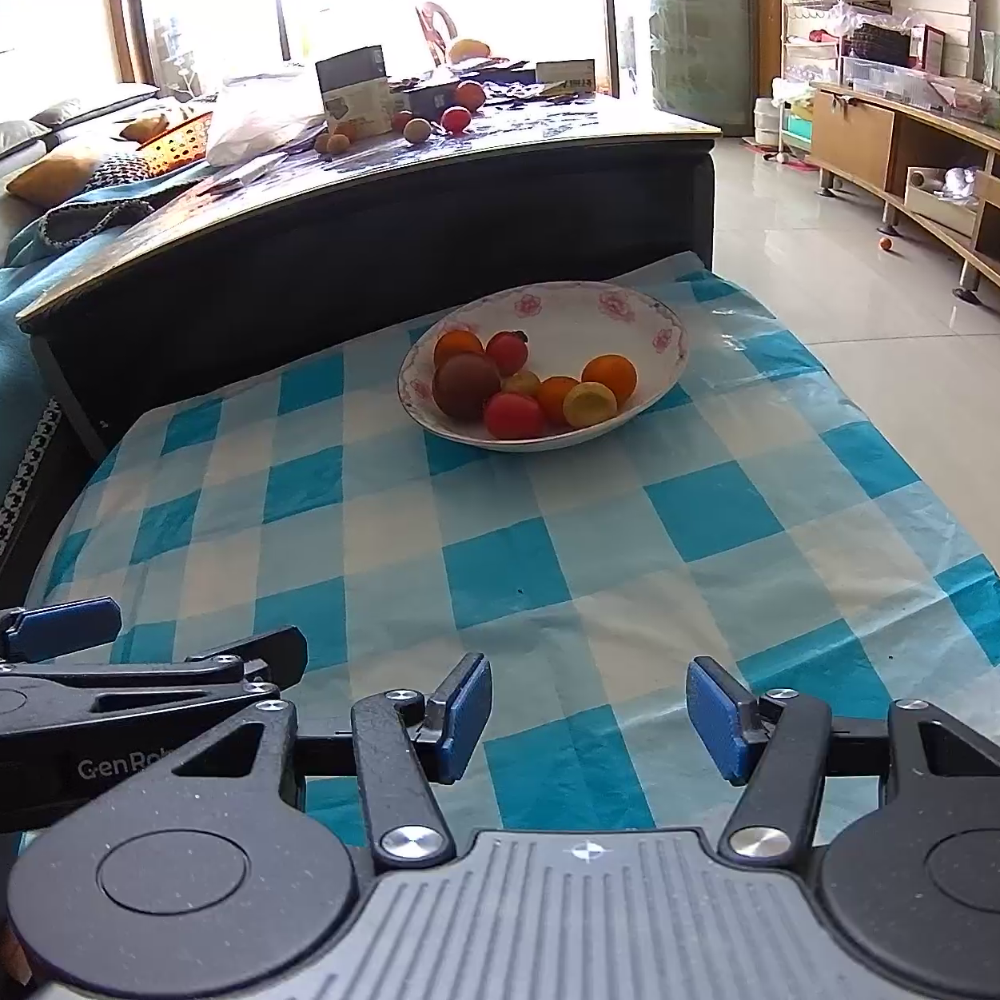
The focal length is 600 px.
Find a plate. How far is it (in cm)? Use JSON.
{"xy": [572, 323], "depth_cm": 41.1}
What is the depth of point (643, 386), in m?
0.36
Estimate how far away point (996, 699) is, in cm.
21.0
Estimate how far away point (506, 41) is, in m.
1.93
